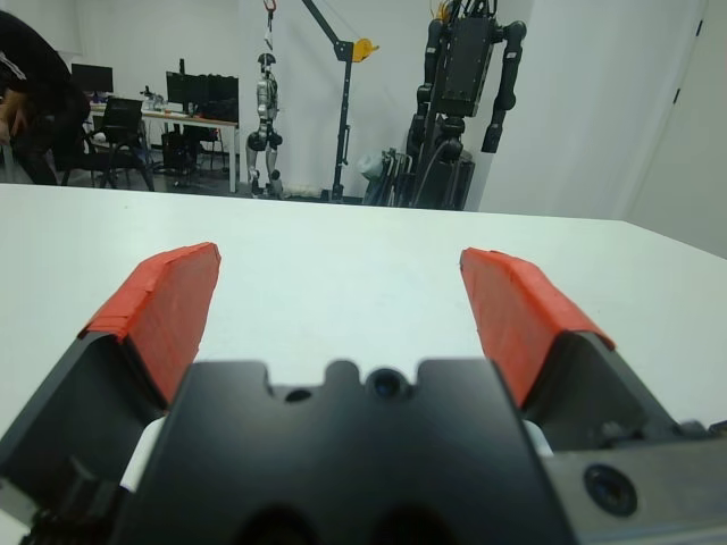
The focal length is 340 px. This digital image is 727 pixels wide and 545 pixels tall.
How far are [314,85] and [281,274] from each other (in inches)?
110.92

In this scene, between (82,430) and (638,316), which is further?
(638,316)

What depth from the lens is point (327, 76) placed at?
8.716ft

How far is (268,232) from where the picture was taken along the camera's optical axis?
48.5 cm

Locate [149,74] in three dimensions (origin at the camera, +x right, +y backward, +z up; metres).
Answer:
(-2.171, -3.826, 2.387)

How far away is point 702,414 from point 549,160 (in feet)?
7.449

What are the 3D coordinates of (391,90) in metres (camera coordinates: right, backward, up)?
(0.410, -2.823, 1.617)

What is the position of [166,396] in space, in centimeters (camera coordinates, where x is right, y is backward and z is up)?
(-4.6, -9.0, -2.9)

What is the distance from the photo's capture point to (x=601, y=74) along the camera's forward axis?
73.32 inches

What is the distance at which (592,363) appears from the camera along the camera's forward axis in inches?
2.73

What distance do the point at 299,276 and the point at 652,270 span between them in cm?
48.4

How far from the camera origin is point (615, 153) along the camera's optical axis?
2042mm

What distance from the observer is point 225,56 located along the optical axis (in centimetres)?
374.4

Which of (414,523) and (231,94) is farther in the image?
(231,94)

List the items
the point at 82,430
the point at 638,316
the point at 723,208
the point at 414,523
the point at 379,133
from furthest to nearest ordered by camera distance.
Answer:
the point at 379,133 → the point at 723,208 → the point at 638,316 → the point at 82,430 → the point at 414,523

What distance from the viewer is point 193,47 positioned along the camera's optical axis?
147.59 inches

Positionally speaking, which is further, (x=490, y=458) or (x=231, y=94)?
(x=231, y=94)

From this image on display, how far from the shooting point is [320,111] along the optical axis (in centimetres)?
279.0

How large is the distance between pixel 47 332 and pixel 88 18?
5331 mm

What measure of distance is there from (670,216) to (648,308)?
7.437ft

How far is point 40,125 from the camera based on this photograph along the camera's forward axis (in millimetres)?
1767

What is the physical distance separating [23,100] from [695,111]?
139.61 inches

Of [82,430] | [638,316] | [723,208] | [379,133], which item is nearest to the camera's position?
[82,430]
